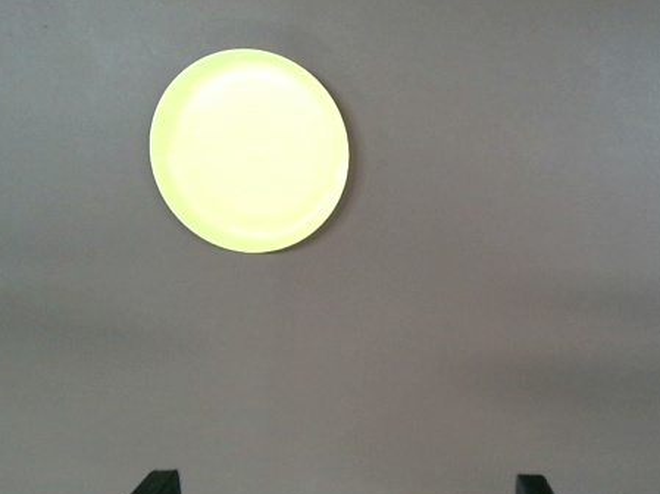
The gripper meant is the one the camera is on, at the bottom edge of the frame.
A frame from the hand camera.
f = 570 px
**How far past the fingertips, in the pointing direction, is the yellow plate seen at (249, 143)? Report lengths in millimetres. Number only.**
393

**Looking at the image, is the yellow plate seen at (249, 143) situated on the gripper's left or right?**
left

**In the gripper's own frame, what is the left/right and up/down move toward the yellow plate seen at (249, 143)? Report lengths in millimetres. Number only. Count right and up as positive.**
-120, 146

